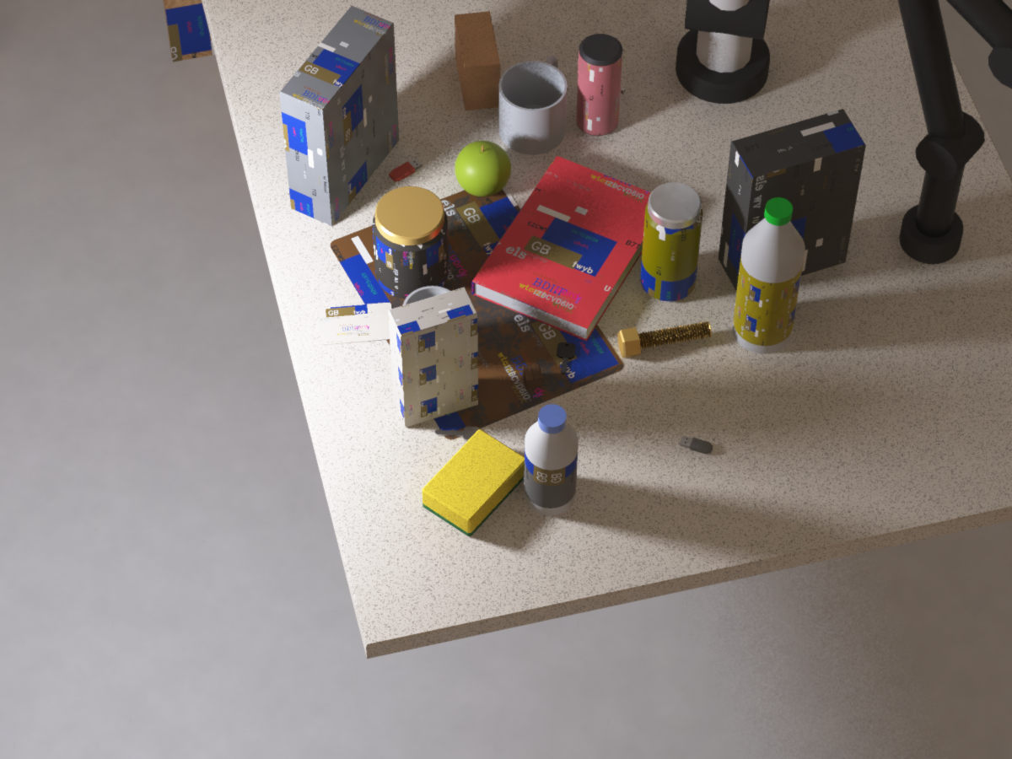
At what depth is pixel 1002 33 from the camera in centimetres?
273.9

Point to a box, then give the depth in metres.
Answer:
(800,177), 2.895 metres

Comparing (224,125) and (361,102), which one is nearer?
(361,102)

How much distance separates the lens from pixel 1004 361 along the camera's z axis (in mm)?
2977

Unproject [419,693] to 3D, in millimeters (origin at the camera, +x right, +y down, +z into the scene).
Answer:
(-121, 440, 3592)

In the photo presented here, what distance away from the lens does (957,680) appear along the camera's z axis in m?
3.608

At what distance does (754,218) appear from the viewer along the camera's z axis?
9.588 ft

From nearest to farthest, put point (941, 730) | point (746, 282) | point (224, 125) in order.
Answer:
point (746, 282) → point (941, 730) → point (224, 125)

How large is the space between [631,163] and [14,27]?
62.44 inches

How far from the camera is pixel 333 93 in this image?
2.941 meters

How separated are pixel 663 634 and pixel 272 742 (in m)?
0.573

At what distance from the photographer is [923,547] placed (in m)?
3.738

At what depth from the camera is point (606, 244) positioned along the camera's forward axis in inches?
119.91

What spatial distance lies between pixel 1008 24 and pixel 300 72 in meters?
0.804

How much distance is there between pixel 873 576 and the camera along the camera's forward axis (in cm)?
370.9

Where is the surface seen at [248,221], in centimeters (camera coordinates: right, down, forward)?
(-41.2, -25.3, 410.0)

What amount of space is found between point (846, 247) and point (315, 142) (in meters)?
0.637

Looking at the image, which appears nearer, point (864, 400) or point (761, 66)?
point (864, 400)
